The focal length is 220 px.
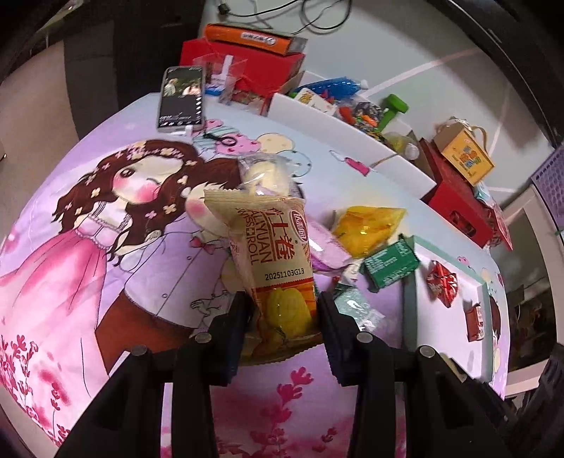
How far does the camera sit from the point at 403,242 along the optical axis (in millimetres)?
251

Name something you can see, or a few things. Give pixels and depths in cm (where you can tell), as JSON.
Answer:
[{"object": "cartoon-print cloth", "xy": [70, 253]}, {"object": "phone", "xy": [181, 99], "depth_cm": 27.4}]

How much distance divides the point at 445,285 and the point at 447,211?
343mm

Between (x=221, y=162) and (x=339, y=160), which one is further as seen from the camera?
(x=339, y=160)

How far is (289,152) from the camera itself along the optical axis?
0.321m

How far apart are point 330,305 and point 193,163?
0.794ft

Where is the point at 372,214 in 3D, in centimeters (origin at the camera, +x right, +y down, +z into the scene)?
(9.9, -3.1, 21.8)

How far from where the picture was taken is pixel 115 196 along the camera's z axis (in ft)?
0.638

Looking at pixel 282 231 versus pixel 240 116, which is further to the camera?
pixel 240 116

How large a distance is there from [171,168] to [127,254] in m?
0.118

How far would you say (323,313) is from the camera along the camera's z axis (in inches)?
3.88

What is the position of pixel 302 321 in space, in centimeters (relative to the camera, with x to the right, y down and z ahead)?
(1.0, 3.9, 10.0)

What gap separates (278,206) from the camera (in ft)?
0.383

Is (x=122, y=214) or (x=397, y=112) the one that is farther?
(x=397, y=112)

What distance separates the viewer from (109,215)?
7.34 inches

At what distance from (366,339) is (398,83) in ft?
2.436

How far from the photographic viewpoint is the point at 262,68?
0.398m

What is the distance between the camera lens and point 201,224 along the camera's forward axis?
0.216m
